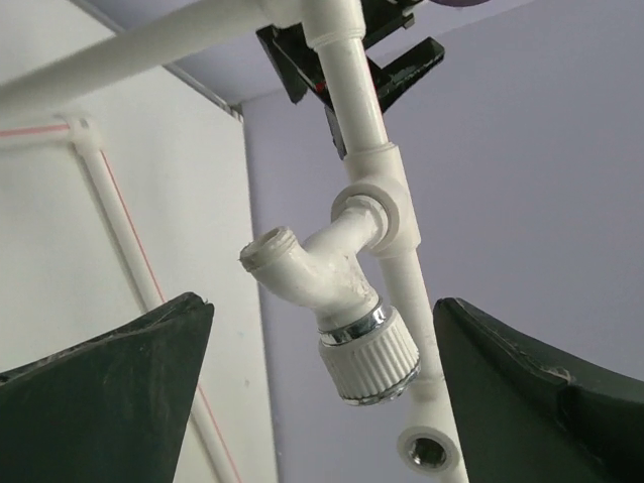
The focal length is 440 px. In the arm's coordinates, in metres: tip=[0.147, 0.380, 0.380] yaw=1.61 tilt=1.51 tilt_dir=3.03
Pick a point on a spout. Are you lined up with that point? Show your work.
Spout: at (265, 250)
Going straight down, the gripper lands at: (309, 295)
Offset right in the picture ≈ -0.022 m
Offset up in the picture ≈ 0.007 m
Picture right, in the arm's axes = (cos(yaw), sin(yaw)) = (cos(1.61), sin(1.61)) = (-0.039, 0.999)
Picture up, in the arm's axes = (-sin(yaw), cos(yaw)) = (-0.999, -0.039)
Move = offset right * picture right + offset up * picture up = -0.022 * (-0.039, 0.999) + 0.007 * (-0.999, -0.039) = (-0.006, -0.022) m
New position = tip + move = (0.147, 0.380) + (-0.006, -0.022) = (0.141, 0.358) m
Length of the move = sqrt((-0.006)^2 + (-0.022)^2) = 0.023 m
Lined up (within 0.02 m)? 0.023 >= 0.02, so no
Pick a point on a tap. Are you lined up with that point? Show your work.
Tap: at (333, 274)
Going straight down, the gripper lands at: (309, 295)
Offset right in the picture ≈ 0.007 m
Offset up in the picture ≈ 0.010 m
Picture right, in the arm's axes = (cos(yaw), sin(yaw)) = (cos(1.61), sin(1.61)) = (-0.039, 0.999)
Picture up, in the arm's axes = (-sin(yaw), cos(yaw)) = (-0.999, -0.039)
Move = offset right * picture right + offset up * picture up = 0.007 * (-0.039, 0.999) + 0.010 * (-0.999, -0.039) = (-0.010, 0.007) m
New position = tip + move = (0.147, 0.380) + (-0.010, 0.007) = (0.137, 0.387) m
Length of the move = sqrt((-0.010)^2 + 0.007^2) = 0.012 m
Lined up (within 0.02 m)? 0.012 < 0.02, so yes
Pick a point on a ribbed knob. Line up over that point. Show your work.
Ribbed knob: at (370, 361)
Going straight down, the gripper lands at: (309, 295)
Offset right in the picture ≈ 0.032 m
Offset up in the picture ≈ -0.016 m
Picture right, in the arm's axes = (cos(yaw), sin(yaw)) = (cos(1.61), sin(1.61)) = (-0.039, 0.999)
Picture up, in the arm's axes = (-sin(yaw), cos(yaw)) = (-0.999, -0.039)
Move = offset right * picture right + offset up * picture up = 0.032 * (-0.039, 0.999) + (-0.016) * (-0.999, -0.039) = (0.015, 0.033) m
New position = tip + move = (0.147, 0.380) + (0.015, 0.033) = (0.162, 0.413) m
Length of the move = sqrt(0.015^2 + 0.033^2) = 0.036 m
Lined up before moving (within 0.02 m)? 0.036 >= 0.02, so no
